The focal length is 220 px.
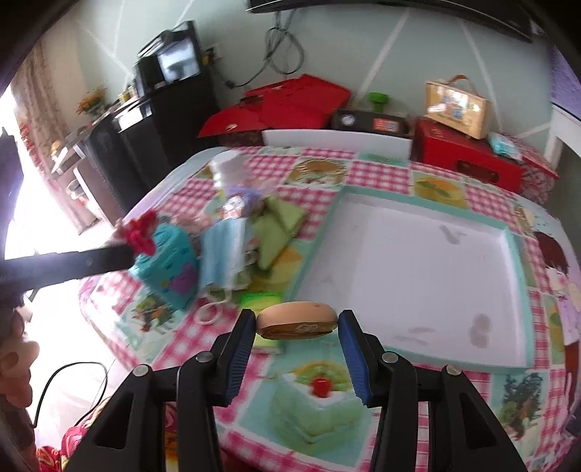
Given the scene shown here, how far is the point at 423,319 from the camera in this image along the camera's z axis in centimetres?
20.2

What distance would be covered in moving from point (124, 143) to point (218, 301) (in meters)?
0.741

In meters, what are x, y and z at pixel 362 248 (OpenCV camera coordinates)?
(0.088, -0.010, 0.277)

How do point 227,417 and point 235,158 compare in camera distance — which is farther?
point 235,158

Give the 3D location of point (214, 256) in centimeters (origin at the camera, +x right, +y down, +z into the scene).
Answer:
(-9.3, 0.1, 24.8)

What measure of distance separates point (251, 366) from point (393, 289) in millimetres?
173

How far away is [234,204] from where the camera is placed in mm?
285

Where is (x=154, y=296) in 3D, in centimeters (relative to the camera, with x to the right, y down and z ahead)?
(-20.7, 6.0, 28.2)

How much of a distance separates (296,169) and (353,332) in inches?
16.02

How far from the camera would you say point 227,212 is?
0.939 ft

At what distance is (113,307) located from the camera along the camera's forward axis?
271mm

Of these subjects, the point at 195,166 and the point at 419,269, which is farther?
the point at 195,166

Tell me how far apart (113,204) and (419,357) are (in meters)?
1.123

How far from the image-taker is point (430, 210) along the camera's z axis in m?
0.291

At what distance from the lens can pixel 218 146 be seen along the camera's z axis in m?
0.813

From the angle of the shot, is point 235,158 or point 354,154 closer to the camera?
point 235,158

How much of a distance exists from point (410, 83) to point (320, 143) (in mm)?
431

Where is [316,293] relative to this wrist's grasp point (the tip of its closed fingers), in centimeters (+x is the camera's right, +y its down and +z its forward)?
(2.3, 0.5, 11.5)

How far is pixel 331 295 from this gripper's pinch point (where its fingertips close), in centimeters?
11.9

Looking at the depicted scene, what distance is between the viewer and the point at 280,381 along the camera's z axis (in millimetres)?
190

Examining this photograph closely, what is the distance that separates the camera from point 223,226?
0.264m

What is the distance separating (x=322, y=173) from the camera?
417 millimetres

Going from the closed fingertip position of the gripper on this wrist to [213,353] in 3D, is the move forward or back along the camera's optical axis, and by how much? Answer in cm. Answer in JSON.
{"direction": "back", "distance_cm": 4.8}

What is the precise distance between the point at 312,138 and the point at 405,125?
0.801 ft

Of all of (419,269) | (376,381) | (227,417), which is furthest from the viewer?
(419,269)

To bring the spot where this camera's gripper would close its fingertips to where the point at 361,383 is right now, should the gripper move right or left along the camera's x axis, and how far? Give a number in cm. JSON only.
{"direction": "right", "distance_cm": 2.4}

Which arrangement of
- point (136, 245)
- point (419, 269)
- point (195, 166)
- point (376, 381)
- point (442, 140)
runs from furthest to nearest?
point (195, 166) > point (442, 140) > point (419, 269) > point (136, 245) > point (376, 381)
